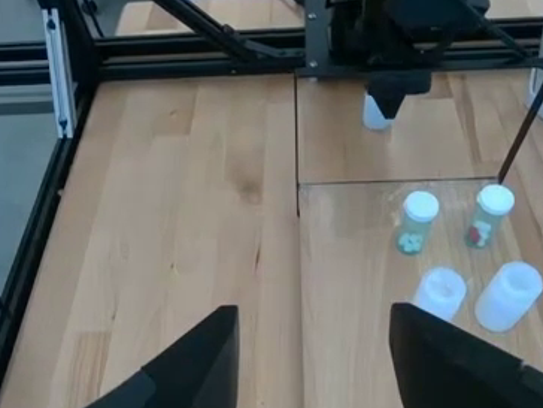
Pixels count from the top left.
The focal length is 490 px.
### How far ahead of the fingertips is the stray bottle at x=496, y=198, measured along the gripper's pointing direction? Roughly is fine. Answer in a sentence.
Only counting the approach direction, the stray bottle at x=496, y=198 is forward of the fingertip plane by 0.28m.

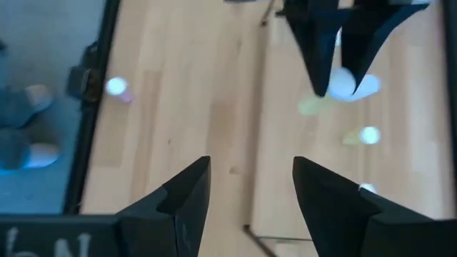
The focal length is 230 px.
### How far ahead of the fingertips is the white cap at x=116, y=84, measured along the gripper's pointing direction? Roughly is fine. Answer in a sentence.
Only counting the approach direction, the white cap at x=116, y=84 is forward of the fingertip plane by 0.26m.

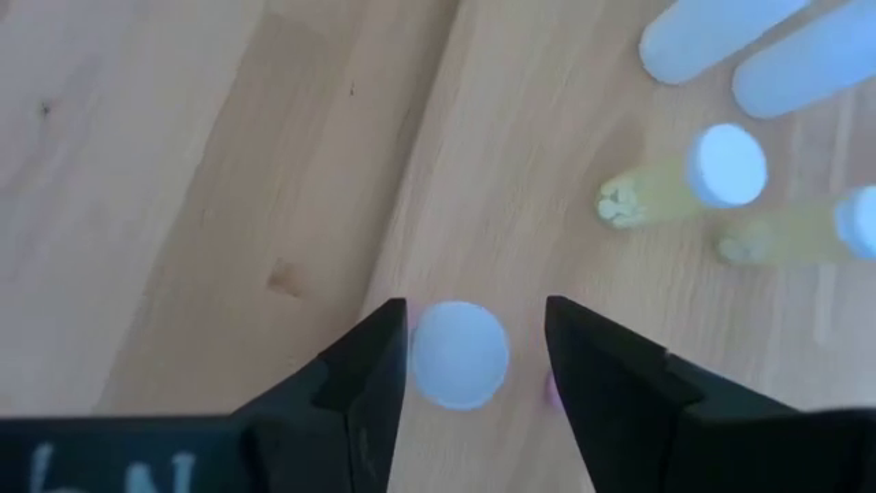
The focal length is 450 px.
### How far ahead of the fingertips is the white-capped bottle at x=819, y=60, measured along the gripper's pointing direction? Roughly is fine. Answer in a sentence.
Only counting the approach direction, the white-capped bottle at x=819, y=60 is forward of the fingertip plane by 0.11m.

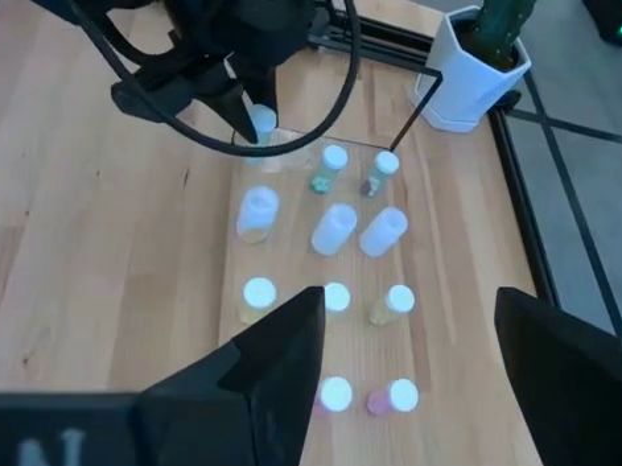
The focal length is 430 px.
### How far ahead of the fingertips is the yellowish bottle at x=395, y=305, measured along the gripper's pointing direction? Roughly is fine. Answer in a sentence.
Only counting the approach direction, the yellowish bottle at x=395, y=305 is forward of the fingertip plane by 0.26m.

